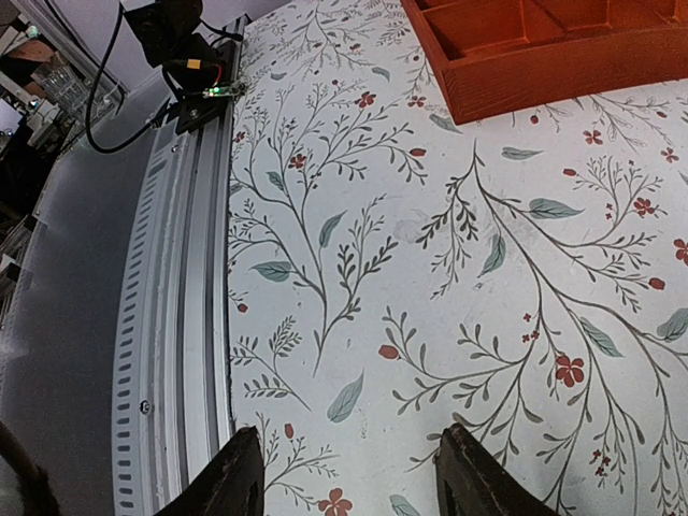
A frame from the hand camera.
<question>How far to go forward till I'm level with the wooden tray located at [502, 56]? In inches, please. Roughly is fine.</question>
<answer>It's 6 inches.</answer>
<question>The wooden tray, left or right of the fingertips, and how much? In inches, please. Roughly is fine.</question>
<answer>About 4 inches right, I think.</answer>
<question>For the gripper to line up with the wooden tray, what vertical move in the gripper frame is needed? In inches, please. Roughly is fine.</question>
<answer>Approximately 5 inches up.</answer>
